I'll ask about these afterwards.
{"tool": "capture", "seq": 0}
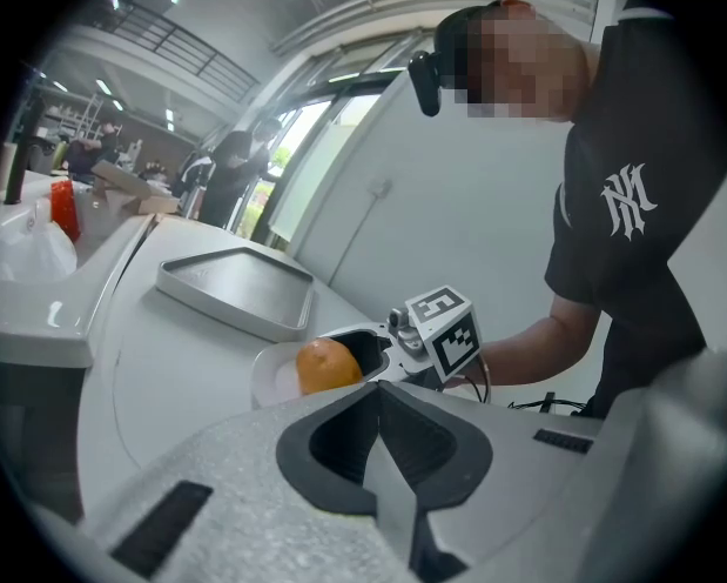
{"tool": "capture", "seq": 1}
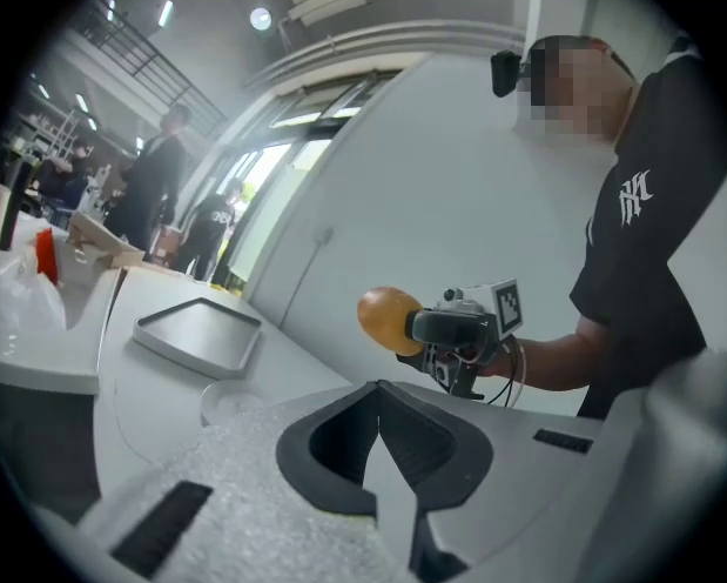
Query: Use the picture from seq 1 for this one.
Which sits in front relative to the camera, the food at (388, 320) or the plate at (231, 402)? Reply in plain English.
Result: The food, by the look of it.
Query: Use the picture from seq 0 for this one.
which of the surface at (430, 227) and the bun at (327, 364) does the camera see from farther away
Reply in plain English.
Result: I'd go with the surface at (430, 227).
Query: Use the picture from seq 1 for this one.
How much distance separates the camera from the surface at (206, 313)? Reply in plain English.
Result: 47.9cm from the camera.
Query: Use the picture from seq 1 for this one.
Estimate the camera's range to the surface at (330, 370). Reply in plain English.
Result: I'd estimate 60.0cm.
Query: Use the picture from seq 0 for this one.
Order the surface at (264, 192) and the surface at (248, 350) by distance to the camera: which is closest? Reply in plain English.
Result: The surface at (248, 350) sits closer.
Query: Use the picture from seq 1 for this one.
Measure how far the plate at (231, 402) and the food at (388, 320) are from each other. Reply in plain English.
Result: It's about 32.2cm.
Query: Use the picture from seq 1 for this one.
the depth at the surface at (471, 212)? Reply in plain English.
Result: About 70.7cm.
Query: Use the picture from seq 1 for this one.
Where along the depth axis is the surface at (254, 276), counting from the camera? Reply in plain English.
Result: Looks like 97.2cm.
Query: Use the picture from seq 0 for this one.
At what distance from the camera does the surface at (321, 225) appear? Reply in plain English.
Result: 89.9cm from the camera.
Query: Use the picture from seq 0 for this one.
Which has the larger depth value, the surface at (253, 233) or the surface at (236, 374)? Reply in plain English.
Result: The surface at (253, 233) sits farther back.
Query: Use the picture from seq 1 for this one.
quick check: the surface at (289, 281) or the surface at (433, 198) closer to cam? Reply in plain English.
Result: That's the surface at (433, 198).
